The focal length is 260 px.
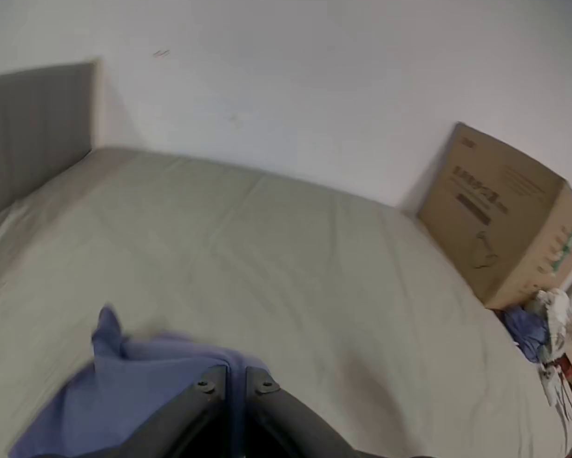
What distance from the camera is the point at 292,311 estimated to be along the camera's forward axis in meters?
0.460

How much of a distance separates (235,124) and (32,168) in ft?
2.399

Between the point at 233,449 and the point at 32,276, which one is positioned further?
the point at 32,276

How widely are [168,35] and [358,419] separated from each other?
3.960 feet

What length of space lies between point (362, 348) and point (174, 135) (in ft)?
3.200

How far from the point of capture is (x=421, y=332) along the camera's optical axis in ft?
1.693

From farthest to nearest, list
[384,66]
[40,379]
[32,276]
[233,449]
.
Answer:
[384,66] > [32,276] > [40,379] > [233,449]

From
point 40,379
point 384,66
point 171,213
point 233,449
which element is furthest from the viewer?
point 384,66

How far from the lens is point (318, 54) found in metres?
0.848

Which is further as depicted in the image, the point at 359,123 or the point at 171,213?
the point at 359,123

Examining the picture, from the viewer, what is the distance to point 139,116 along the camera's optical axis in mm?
888

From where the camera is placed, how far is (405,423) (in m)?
0.323

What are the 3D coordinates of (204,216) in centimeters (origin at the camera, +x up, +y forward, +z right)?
(3.3, 63.3, -20.1)

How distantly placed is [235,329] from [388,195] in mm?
1026

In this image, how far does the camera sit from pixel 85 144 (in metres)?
0.784

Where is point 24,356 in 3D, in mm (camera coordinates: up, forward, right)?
(-172, 205, -355)

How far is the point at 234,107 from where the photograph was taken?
36.59 inches

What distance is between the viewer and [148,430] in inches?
2.01

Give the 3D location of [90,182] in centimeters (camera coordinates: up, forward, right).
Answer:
(15.7, 63.0, -57.2)

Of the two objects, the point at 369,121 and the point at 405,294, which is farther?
the point at 369,121

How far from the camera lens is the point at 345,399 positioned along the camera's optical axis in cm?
33.9

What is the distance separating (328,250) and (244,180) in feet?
1.344

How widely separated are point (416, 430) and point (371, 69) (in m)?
1.093
